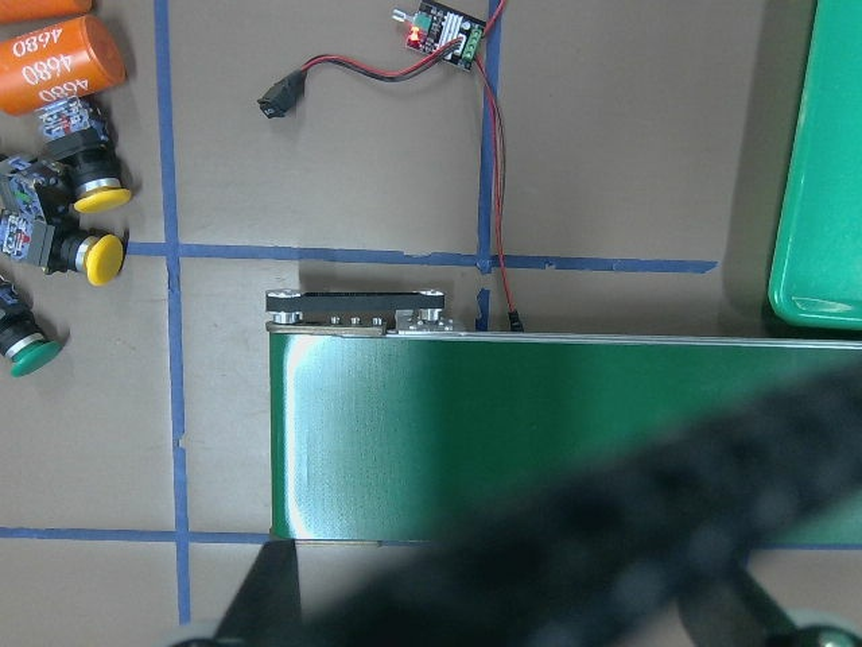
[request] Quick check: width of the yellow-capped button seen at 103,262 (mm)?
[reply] About 36mm
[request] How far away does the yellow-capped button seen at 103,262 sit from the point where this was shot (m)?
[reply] About 0.455m
